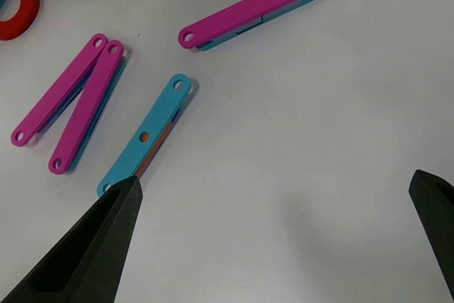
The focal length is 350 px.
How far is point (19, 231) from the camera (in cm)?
30.8
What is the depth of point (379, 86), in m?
0.249
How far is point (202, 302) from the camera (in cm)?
24.6
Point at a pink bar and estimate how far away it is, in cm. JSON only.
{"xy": [84, 62], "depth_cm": 31.6}
